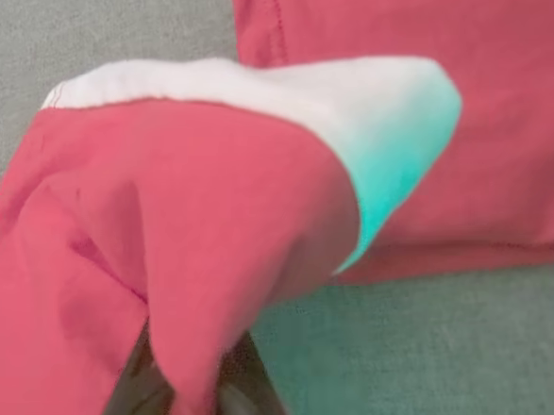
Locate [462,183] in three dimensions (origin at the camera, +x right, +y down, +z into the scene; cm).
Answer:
(5.7, -0.7, 16.0)

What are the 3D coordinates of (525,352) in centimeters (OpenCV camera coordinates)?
(7.8, 4.6, 15.8)

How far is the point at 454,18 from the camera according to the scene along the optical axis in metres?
0.184

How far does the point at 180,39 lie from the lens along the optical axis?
9.06 inches

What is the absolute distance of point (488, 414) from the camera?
0.151 m

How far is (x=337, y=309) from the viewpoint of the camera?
16.6 centimetres

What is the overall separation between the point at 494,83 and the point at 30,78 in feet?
0.678

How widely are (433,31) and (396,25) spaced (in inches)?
0.50

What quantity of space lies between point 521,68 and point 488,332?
88 mm

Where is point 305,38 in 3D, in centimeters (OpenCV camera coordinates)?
(0.9, -6.3, 18.9)

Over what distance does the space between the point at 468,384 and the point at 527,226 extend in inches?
2.08

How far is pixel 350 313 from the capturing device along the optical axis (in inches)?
6.52

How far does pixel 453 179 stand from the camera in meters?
0.160

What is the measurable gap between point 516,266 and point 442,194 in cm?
3.8

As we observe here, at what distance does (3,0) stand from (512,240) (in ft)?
0.969

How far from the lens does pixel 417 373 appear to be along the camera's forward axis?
0.514ft

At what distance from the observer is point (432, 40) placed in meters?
0.183

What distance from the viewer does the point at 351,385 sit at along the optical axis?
0.512 feet
